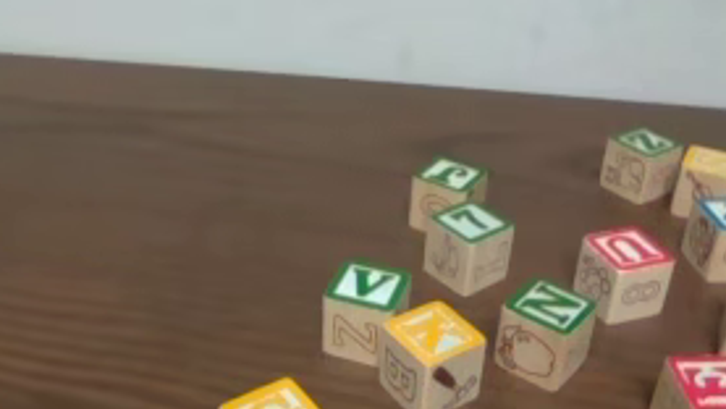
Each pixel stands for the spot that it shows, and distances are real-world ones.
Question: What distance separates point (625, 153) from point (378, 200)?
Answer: about 5.5in

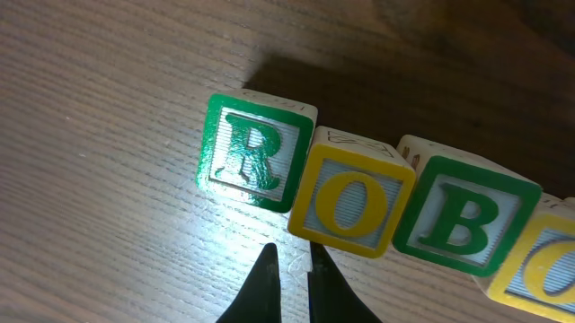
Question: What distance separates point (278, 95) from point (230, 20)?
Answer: about 1.2in

